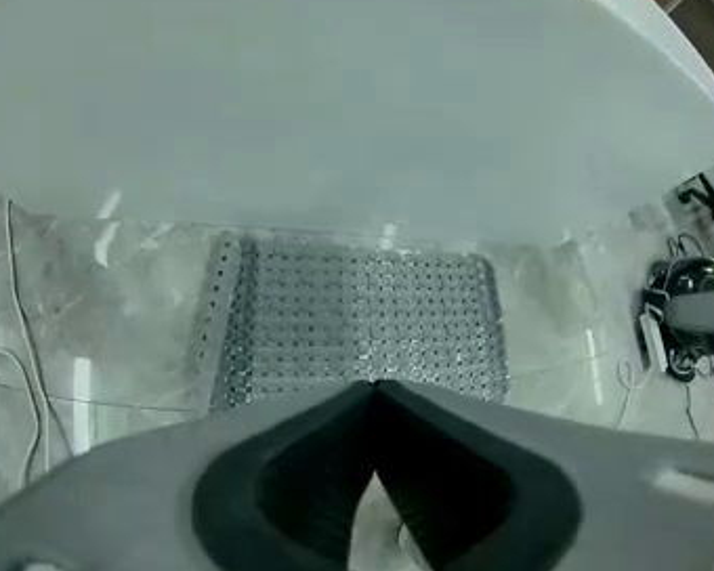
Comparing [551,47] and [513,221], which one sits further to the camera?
[513,221]

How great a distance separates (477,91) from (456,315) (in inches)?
19.37

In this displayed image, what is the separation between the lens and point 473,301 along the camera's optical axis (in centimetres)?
69.7

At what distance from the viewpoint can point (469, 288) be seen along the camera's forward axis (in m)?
0.70

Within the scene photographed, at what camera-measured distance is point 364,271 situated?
64.5cm

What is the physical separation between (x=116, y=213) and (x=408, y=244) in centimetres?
60.1

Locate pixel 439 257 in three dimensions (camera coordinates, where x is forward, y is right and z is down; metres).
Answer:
(0.700, 0.187, -0.062)

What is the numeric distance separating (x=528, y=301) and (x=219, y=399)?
0.71 meters

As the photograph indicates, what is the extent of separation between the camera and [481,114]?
31.0cm

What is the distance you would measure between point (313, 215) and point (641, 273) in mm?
1159

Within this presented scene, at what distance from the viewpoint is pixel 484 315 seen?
2.280 ft

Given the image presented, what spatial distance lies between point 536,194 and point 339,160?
0.37 m

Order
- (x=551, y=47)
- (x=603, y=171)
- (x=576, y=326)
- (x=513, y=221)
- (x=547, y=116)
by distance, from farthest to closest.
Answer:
(x=576, y=326) > (x=513, y=221) > (x=603, y=171) > (x=547, y=116) > (x=551, y=47)

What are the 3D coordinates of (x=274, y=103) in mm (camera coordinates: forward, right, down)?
(295, -91, -189)

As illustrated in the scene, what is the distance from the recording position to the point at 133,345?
514 millimetres

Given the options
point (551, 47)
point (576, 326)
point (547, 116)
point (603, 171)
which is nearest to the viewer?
point (551, 47)

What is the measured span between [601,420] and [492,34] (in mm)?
980

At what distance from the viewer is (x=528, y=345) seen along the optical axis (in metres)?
0.71

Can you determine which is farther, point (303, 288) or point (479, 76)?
point (303, 288)

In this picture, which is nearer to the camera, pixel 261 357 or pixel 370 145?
pixel 370 145

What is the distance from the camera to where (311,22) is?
20.0cm

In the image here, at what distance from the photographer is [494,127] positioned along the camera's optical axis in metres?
0.33

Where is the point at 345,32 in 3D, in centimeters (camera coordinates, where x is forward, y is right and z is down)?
(21.1, -1.2, -20.7)
